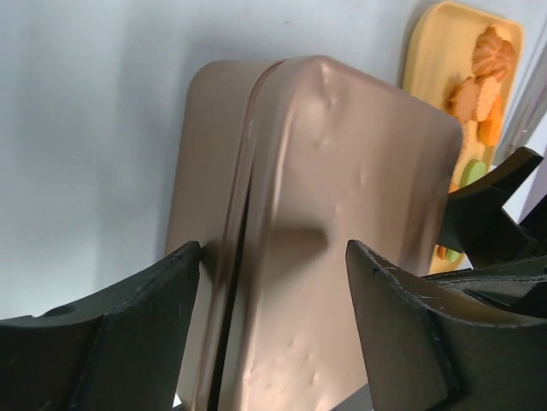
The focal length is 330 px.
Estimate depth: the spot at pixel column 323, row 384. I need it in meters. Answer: 0.176
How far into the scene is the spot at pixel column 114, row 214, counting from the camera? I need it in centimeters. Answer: 15.5
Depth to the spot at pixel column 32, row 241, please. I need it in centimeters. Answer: 13.7
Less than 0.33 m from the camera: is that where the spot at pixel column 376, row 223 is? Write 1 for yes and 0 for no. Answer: 1
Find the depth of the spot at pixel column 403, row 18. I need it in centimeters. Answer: 24.5
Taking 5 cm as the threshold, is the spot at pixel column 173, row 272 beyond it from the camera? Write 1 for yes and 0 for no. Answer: 1
